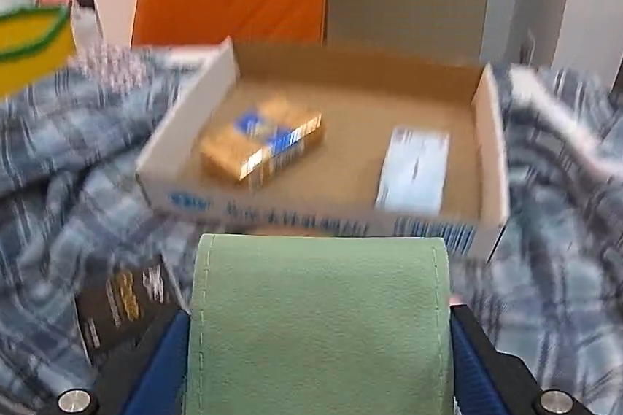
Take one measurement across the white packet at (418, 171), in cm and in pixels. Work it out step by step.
Real size ≈ 4.2 cm
Endpoints: (382, 167), (445, 175)
Size in the image = sqrt((445 - 382)^2 + (175 - 167)^2) = 64 px
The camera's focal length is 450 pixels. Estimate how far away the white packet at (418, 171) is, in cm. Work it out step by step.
Distance = focal length * real size / size in the image = 450 * 4.2 / 64 = 29.5 cm
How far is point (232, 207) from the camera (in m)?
0.29
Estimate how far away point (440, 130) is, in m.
0.37
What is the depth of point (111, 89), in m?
0.42
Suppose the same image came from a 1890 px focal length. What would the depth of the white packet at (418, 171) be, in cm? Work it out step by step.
Distance = focal length * real size / size in the image = 1890 * 4.2 / 64 = 124.0 cm
